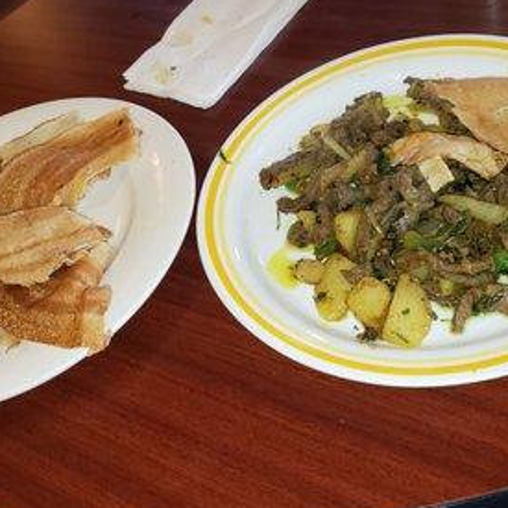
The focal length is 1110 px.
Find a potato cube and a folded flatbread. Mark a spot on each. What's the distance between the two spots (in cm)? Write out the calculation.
Potato cube: at (407, 314), depth ≈ 59.6 cm
Folded flatbread: at (30, 237), depth ≈ 67.7 cm
Offset across the image ≈ 22.2 cm
Depth offset = 67.7 - 59.6 = 8.1 cm
Distance = √(offset across the image² + depth offset²) = √(22.2² + 8.1²) = 23.6 cm
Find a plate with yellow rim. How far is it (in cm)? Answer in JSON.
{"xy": [490, 335], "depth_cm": 58.8}
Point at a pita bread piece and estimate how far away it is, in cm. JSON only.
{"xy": [497, 106], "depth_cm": 66.3}
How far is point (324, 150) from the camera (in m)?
0.691
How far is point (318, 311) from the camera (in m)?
0.626
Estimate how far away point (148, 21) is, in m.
0.917
